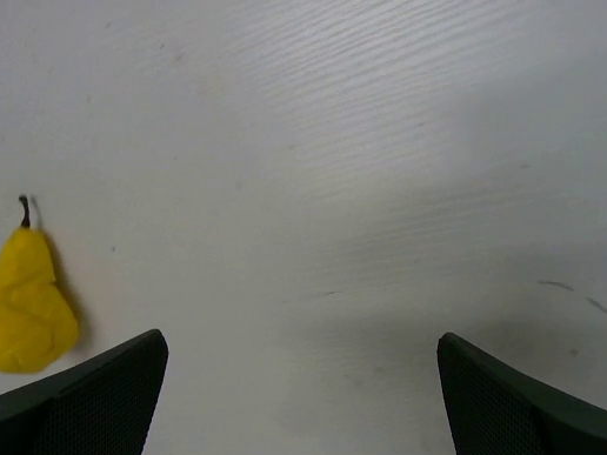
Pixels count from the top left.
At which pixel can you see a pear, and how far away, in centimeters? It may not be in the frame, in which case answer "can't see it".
13,307, 26.3 cm

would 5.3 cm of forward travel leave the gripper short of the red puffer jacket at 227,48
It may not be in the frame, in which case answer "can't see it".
can't see it

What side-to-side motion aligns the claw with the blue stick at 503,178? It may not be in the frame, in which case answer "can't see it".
can't see it

